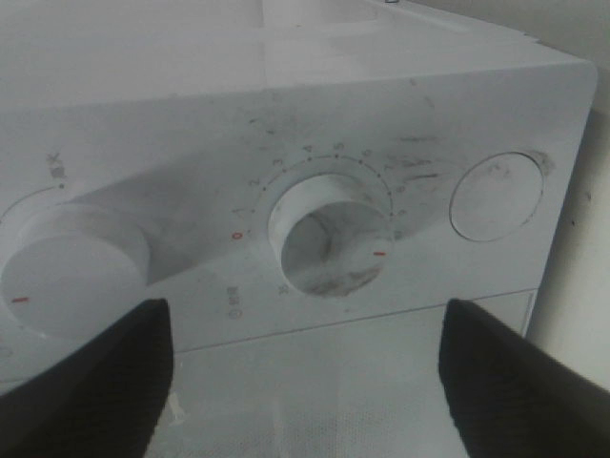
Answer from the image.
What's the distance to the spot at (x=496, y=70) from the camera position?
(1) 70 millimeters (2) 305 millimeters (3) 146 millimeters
(3)
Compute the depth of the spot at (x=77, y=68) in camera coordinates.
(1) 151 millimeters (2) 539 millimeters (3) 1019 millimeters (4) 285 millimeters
(1)
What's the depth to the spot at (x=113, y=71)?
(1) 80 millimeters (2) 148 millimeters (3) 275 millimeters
(2)
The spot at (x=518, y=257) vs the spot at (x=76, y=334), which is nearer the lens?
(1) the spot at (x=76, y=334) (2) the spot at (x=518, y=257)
(1)
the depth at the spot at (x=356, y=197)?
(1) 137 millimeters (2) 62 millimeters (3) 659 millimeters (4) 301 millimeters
(1)
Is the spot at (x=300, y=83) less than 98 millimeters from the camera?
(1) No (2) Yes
(1)
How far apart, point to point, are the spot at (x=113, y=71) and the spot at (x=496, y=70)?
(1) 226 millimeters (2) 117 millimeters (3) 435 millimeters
(2)
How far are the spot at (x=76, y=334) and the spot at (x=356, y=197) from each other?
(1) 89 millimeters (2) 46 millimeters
(1)
